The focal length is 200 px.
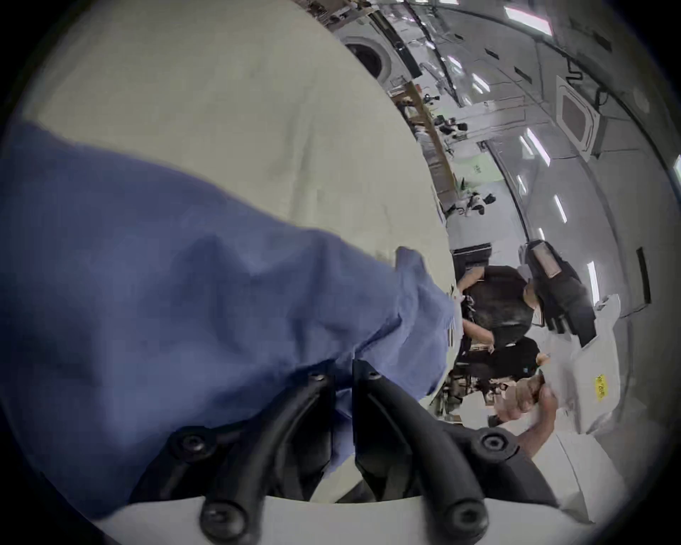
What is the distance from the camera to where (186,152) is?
111mm

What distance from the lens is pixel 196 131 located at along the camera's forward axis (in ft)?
0.385

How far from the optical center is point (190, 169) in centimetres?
11.9
